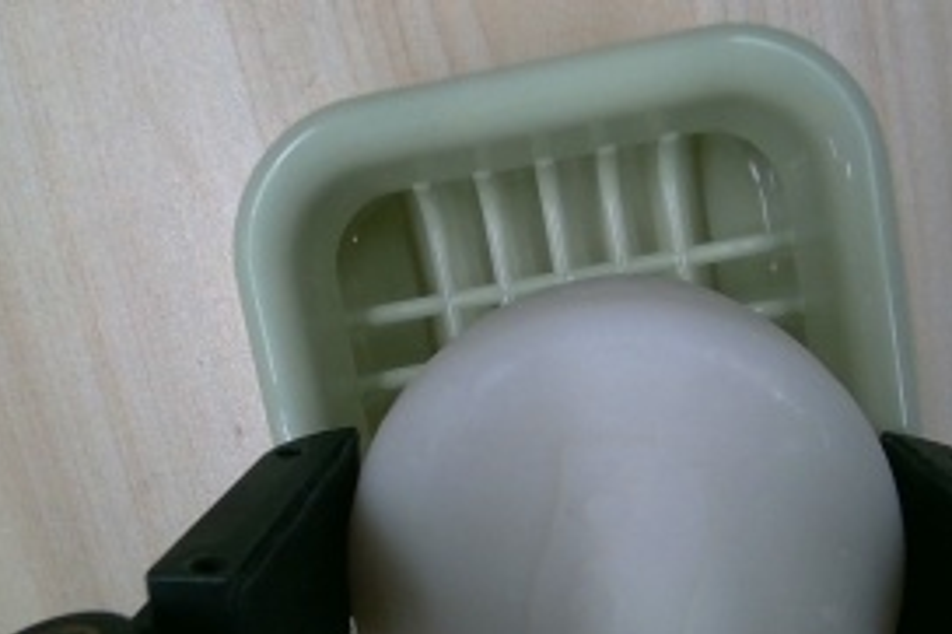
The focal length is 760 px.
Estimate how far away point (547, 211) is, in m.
0.110
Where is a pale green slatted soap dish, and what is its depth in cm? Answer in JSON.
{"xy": [677, 155], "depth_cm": 10.7}
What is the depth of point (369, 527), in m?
0.076
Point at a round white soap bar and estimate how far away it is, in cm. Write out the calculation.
Position in the image: (628, 506)
Edge pixels: (356, 532), (897, 577)
Size in pixels = √((897 − 356)² + (577 − 532)²) = 543 px
Actual size ≈ 5.4 cm
Distance from the camera = focal length × actual size ÷ size in pixels = 760 × 5.4 ÷ 543 = 7.6 cm
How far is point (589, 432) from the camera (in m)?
0.070
